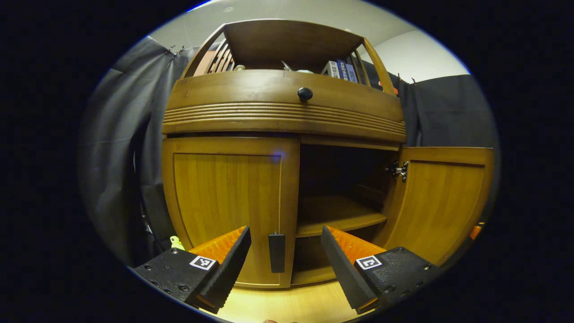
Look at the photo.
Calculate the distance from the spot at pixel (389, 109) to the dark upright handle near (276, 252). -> 45.2 cm
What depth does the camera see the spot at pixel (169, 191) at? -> 20.8 cm
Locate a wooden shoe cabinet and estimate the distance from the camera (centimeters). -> (287, 112), 22.8 cm
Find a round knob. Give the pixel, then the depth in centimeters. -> (305, 93), 21.0 cm
